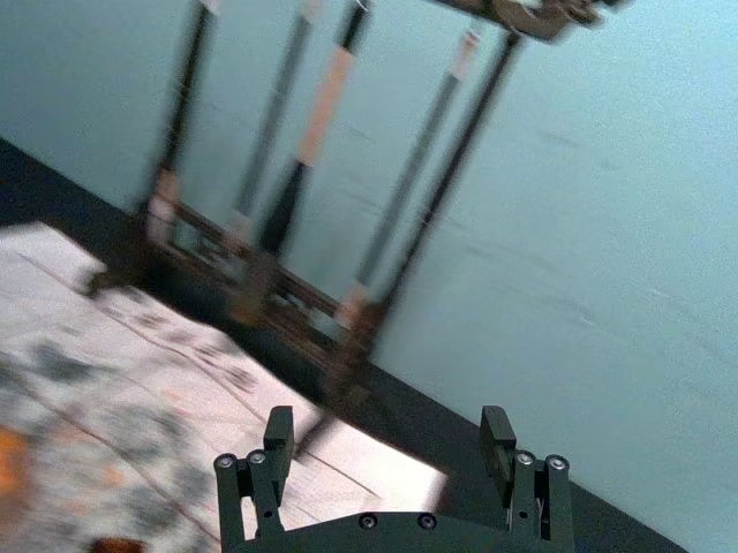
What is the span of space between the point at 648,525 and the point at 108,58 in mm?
788

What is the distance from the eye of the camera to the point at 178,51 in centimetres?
51.3

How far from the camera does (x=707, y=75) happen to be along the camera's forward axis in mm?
346

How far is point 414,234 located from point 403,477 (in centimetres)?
19.4

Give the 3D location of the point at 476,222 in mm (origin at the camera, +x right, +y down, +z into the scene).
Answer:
(106, -51, 433)

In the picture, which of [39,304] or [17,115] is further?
[17,115]

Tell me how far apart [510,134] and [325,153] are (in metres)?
0.184

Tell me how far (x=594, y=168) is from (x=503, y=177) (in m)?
0.076

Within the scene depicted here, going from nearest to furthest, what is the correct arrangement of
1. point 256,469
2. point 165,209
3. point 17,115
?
point 256,469
point 165,209
point 17,115

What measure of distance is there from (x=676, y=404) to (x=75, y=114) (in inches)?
29.96

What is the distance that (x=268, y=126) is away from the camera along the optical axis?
356 millimetres

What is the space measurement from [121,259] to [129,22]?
305 millimetres

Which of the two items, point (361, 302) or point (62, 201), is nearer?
point (361, 302)

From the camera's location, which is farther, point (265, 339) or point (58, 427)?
point (265, 339)

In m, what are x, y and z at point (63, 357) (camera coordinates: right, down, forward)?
(-0.230, 0.062, 0.342)

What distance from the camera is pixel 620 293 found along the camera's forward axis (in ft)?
1.317

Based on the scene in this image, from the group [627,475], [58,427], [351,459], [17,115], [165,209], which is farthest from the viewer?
[17,115]

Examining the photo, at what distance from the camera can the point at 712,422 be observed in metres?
0.398

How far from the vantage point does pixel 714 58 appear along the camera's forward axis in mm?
342

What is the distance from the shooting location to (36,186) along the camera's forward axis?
559 mm

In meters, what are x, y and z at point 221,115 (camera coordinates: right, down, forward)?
(-0.163, -0.182, 0.511)

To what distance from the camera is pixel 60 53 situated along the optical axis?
0.578m

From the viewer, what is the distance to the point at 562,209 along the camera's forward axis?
1.323ft
